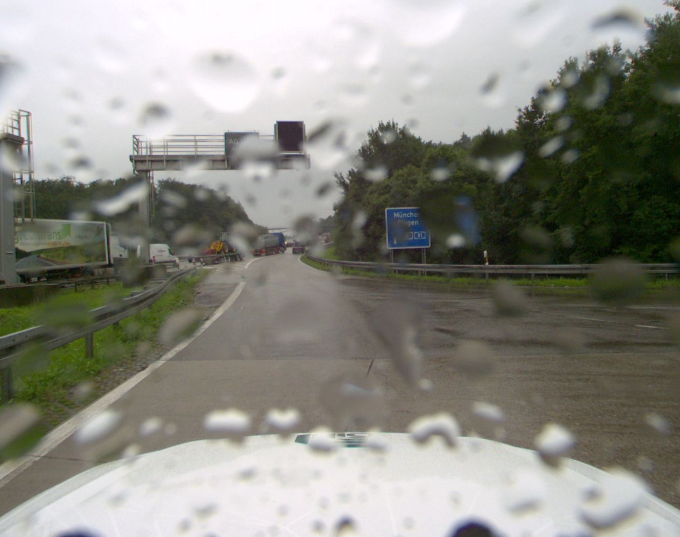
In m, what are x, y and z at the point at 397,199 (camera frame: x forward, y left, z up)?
(32.70, -3.77, 4.51)

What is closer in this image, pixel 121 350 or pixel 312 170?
pixel 121 350

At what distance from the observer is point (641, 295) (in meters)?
16.7

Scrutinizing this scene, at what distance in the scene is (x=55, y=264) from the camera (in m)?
28.3

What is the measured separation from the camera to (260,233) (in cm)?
7833

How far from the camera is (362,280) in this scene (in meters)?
28.1

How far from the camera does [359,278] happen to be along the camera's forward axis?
28476 millimetres

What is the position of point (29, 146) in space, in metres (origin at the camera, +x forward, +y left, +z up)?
(18.59, 11.89, 4.60)

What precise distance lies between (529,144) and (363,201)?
1389 cm

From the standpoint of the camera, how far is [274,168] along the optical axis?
25.5 m

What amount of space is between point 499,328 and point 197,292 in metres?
12.9

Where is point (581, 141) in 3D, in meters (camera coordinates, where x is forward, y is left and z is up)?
(29.46, -14.23, 7.43)

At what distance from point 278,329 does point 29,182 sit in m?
14.7

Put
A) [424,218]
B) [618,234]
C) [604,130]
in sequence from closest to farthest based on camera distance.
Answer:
[424,218] < [604,130] < [618,234]

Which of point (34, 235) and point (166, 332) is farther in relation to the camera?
point (34, 235)

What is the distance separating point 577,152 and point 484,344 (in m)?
26.8

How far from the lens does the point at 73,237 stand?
2989 centimetres

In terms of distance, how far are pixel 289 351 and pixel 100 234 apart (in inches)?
1148

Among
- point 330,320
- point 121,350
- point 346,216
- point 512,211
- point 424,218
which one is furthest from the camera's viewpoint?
point 346,216

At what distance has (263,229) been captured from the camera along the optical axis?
257 ft

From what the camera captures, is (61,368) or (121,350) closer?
(61,368)

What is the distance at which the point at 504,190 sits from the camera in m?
41.0

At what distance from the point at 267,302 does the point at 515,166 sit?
31.1 m
